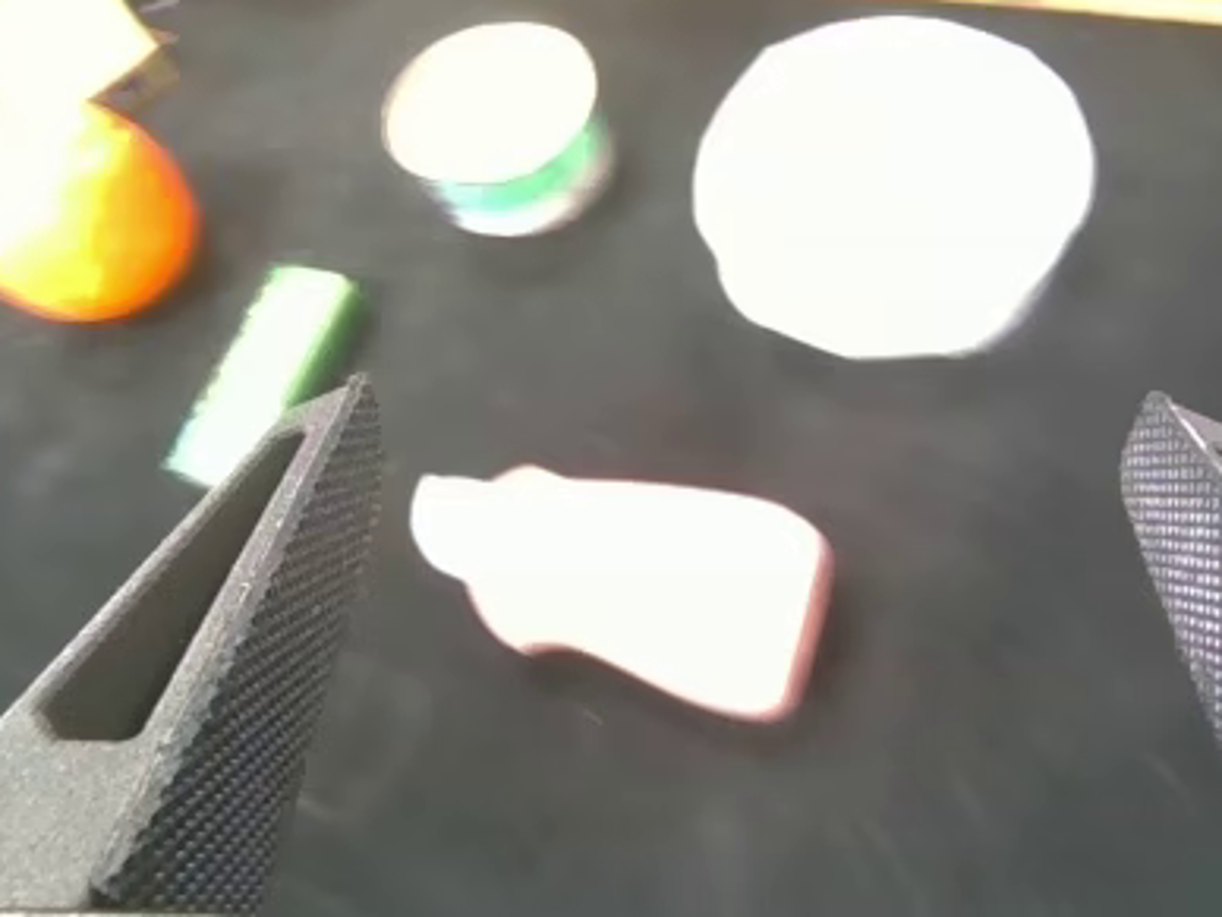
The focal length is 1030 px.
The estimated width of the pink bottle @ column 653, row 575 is 1.9 in.
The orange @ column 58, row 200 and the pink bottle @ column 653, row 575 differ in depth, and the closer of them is the pink bottle.
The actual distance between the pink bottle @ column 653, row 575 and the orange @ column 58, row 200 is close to 9.5 in.
